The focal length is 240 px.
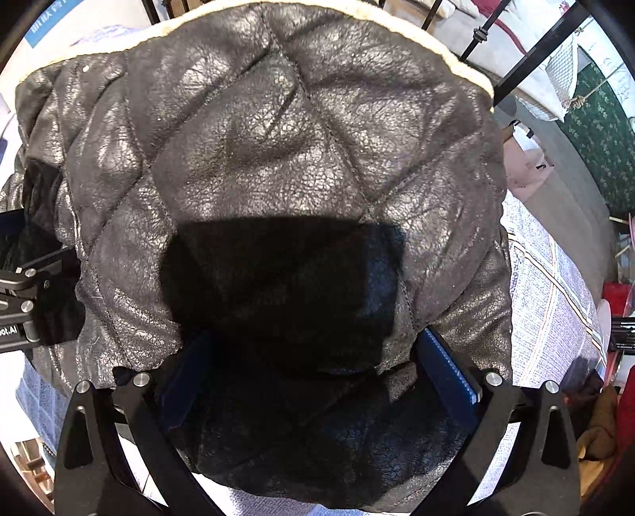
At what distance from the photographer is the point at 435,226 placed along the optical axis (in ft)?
0.305

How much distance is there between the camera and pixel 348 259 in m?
0.091

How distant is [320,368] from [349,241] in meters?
0.056

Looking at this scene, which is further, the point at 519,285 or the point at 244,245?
the point at 519,285

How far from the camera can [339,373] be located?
101 mm

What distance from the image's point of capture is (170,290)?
3.48 inches

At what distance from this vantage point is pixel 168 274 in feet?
0.286

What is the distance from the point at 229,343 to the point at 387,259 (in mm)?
74

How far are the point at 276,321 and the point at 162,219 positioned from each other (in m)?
0.062

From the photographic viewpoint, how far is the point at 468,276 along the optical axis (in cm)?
10.3

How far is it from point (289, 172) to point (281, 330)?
0.060 meters

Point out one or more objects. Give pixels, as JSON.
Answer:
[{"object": "sofa", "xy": [528, 24]}, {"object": "jacket", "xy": [301, 151]}]

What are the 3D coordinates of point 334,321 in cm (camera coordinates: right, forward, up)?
(0.7, 9.4, -2.5)

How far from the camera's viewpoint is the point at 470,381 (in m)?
0.064

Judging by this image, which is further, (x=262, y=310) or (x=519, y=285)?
(x=519, y=285)

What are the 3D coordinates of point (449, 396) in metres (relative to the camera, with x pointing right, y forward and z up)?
(0.051, 0.072, -0.053)

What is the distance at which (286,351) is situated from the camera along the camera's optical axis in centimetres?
9.5

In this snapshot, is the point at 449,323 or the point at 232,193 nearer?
the point at 232,193
